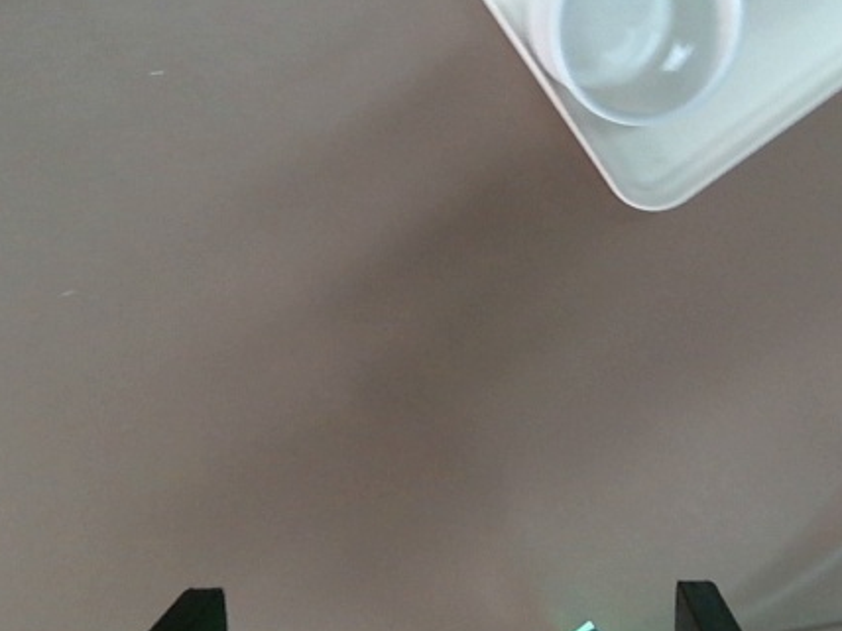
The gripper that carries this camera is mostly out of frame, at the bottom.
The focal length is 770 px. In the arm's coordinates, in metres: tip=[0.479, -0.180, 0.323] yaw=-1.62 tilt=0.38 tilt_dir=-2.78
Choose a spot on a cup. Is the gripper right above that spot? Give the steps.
Cup: at (636, 22)
Spot straight below the gripper: (398, 193)
Gap right in the picture ≈ 0.144 m
Gap up in the picture ≈ 0.092 m
Picture right, in the arm's axes = (cos(yaw), sin(yaw)) = (cos(-1.62), sin(-1.62)) = (-0.049, -0.999)
Picture up, in the arm's axes = (-sin(yaw), cos(yaw)) = (0.999, -0.049)
Move = gap right × picture right + gap up × picture up = 0.144 × (-0.049, -0.999) + 0.092 × (0.999, -0.049) = (0.085, -0.148) m
Goal = tip + move = (0.479, -0.180) + (0.085, -0.148) = (0.564, -0.328) m
Distance to move = √(0.085² + (-0.148)²) = 0.171 m
Lined up (within 0.02 m)? 0.171 ≥ 0.02, so no
